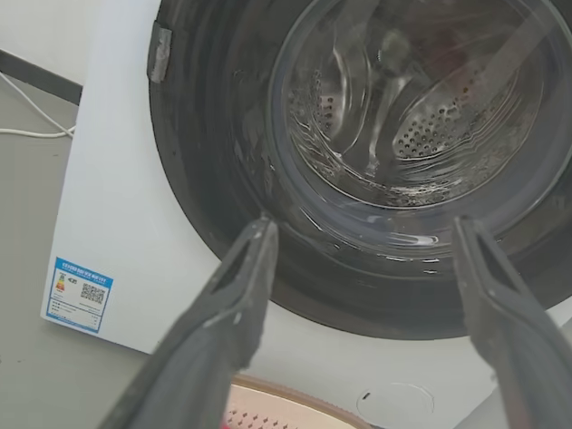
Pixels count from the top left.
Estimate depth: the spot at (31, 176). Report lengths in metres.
0.917 m
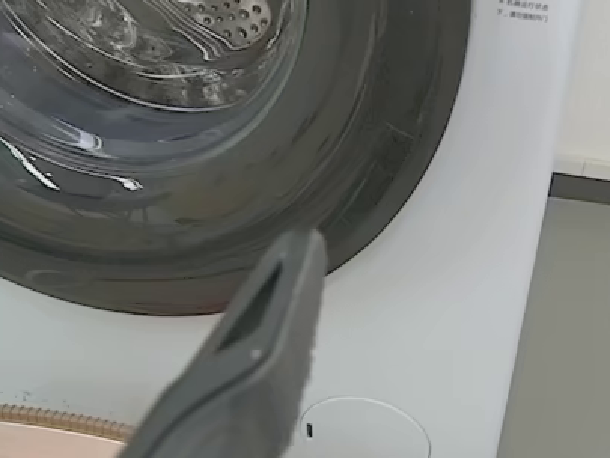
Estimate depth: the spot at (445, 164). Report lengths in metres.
0.472 m
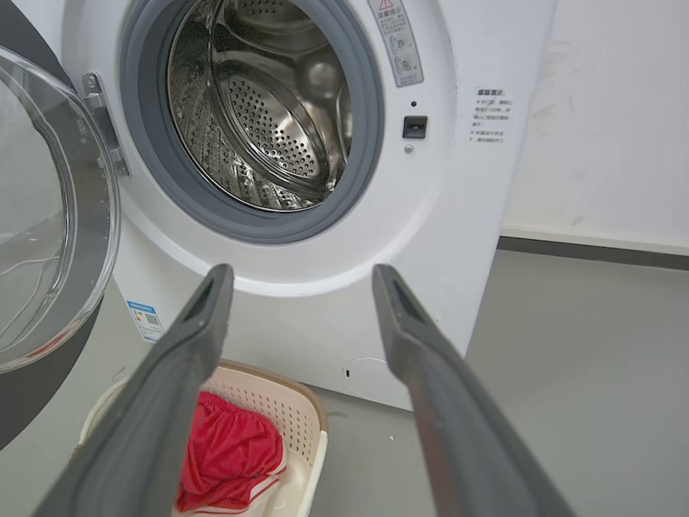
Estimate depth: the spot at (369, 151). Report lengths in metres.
0.395 m
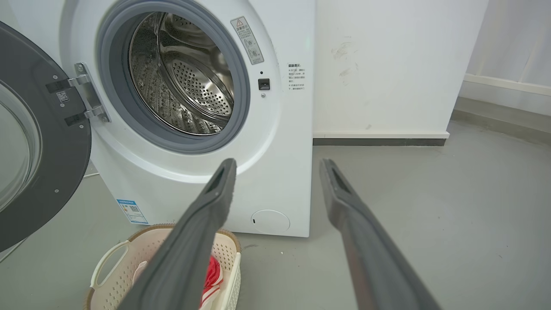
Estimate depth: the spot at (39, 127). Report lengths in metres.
0.408 m
